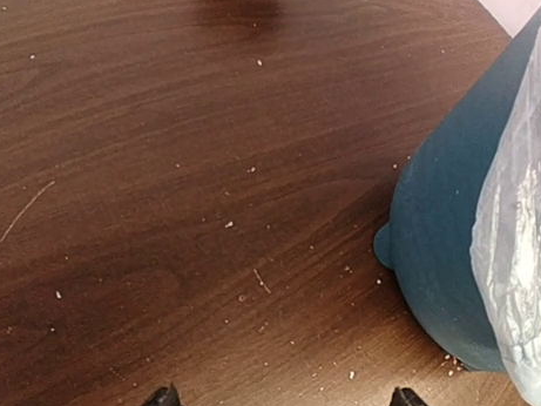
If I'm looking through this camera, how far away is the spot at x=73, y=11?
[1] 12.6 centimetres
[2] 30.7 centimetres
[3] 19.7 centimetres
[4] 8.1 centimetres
[2] 30.7 centimetres
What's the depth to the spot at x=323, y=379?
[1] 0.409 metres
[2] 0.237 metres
[2] 0.237 metres
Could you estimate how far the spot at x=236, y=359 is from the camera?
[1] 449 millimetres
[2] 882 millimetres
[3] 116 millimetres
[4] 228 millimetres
[4] 228 millimetres
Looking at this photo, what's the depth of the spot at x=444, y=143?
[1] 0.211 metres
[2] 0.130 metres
[1] 0.211 metres
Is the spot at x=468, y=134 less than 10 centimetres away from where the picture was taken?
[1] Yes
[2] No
[2] No
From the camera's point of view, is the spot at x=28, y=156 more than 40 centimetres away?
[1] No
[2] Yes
[1] No
